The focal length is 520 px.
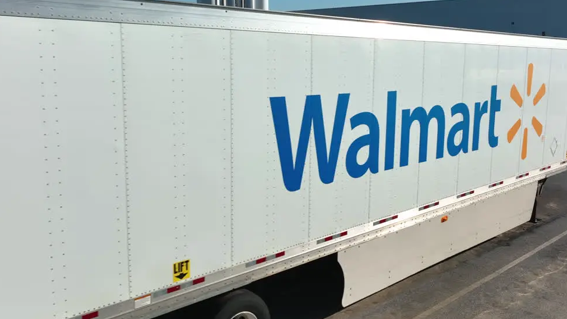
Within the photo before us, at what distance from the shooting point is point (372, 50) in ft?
19.6

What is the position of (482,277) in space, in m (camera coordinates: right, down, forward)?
(3.06, 1.81, 7.86)

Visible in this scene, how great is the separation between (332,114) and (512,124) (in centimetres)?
448

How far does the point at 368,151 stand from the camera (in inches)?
242

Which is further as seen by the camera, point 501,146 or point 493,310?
point 501,146

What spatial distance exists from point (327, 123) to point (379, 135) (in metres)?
0.95

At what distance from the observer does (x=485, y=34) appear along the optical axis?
7.64 meters

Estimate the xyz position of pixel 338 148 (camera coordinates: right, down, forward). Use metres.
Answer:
(0.62, -0.12, 5.79)

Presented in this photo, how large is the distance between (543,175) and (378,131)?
5352mm

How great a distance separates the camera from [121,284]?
419cm

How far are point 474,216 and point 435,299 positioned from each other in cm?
202

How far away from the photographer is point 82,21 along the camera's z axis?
3.75 meters

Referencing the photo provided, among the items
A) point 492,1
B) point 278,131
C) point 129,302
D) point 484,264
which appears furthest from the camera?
point 492,1

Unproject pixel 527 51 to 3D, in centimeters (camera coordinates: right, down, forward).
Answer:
(416, -184, 861)

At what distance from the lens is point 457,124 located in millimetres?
7468

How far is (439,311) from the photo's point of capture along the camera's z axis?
676cm

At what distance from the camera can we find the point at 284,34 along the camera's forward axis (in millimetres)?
5078

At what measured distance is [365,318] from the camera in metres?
6.59

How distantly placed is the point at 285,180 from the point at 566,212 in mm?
8768

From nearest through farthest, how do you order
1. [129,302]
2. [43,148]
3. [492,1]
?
[43,148], [129,302], [492,1]

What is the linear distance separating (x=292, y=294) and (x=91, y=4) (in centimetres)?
490

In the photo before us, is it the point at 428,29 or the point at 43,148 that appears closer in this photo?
the point at 43,148
